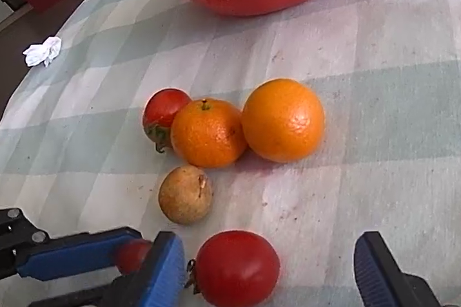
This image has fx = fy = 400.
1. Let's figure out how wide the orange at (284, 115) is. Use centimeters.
About 3.5 cm
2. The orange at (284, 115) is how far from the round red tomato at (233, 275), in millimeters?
About 67 mm
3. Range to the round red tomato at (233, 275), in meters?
About 0.137 m
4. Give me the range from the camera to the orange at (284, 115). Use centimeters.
About 16.3 cm
